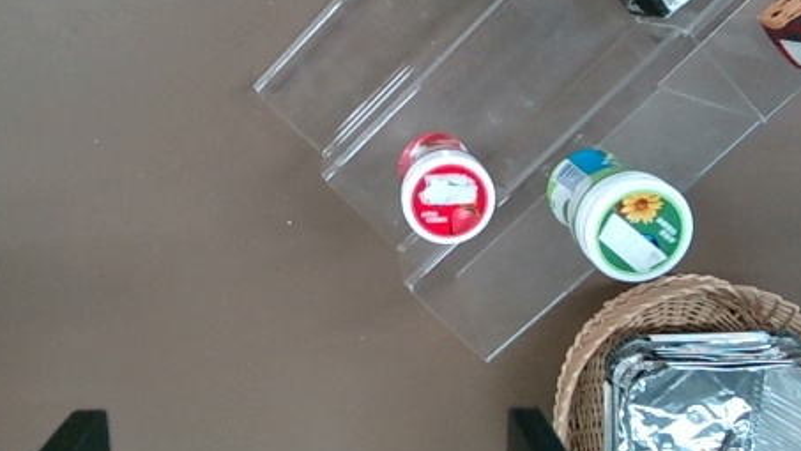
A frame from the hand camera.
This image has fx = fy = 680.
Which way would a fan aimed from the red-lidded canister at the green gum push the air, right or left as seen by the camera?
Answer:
Right
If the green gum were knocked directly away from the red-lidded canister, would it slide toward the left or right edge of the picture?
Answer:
Right
